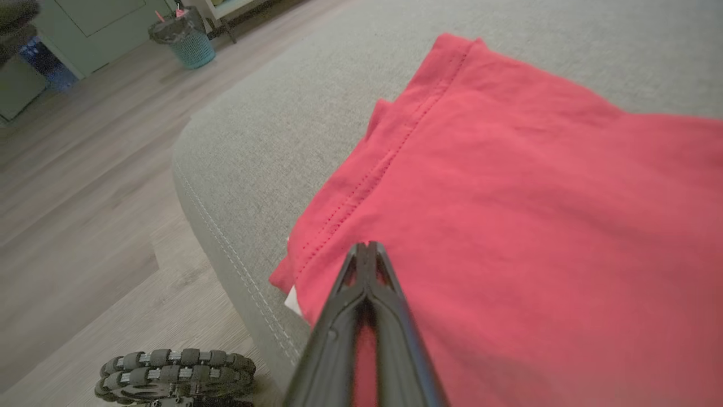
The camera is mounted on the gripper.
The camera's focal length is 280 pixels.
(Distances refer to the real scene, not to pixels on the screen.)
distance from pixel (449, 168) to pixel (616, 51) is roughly 15.1 cm
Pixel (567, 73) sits 17.0 cm from the camera.
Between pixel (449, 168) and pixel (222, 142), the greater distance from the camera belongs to pixel (222, 142).
